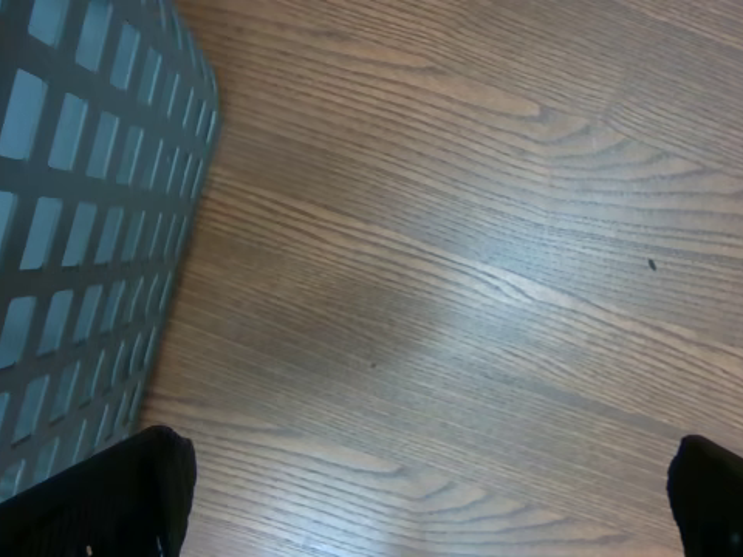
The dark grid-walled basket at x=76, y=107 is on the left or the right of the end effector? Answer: left
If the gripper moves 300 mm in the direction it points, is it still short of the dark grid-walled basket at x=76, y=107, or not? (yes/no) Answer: no
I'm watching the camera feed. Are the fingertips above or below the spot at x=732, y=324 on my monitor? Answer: below
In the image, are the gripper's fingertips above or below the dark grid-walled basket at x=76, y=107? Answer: below
